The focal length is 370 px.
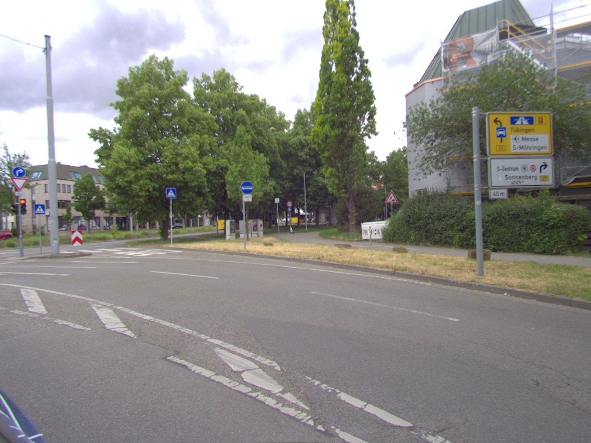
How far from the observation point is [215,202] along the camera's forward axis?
32116 millimetres

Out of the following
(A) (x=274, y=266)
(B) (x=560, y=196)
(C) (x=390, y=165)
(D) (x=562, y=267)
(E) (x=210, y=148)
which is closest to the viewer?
(D) (x=562, y=267)

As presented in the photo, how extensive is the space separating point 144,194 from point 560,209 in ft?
76.5

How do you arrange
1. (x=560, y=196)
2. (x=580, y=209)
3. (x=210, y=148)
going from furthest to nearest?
(x=210, y=148)
(x=560, y=196)
(x=580, y=209)

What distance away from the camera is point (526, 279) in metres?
7.60

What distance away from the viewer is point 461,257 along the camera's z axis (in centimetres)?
1192

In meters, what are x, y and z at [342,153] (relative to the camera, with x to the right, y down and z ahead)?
(3.37, -4.73, 26.09)

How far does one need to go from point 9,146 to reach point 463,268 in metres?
58.3

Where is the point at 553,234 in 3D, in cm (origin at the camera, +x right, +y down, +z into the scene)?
(931, 47, 1324)

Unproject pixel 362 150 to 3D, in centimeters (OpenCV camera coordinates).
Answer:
(459, -470, 2507)

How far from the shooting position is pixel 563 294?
6372 millimetres

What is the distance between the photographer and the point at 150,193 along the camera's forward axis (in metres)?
26.1

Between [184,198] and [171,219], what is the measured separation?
2799mm

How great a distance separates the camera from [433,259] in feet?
36.9

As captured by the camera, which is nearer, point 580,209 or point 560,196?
point 580,209

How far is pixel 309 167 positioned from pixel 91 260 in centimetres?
2709

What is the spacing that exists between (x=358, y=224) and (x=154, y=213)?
15368 millimetres

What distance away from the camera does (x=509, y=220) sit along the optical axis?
14.5 m

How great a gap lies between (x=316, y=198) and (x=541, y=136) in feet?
103

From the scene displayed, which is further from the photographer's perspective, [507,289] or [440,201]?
[440,201]

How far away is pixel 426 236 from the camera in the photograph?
59.6 feet

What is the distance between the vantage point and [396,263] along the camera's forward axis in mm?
10190

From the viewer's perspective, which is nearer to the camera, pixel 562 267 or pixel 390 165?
pixel 562 267
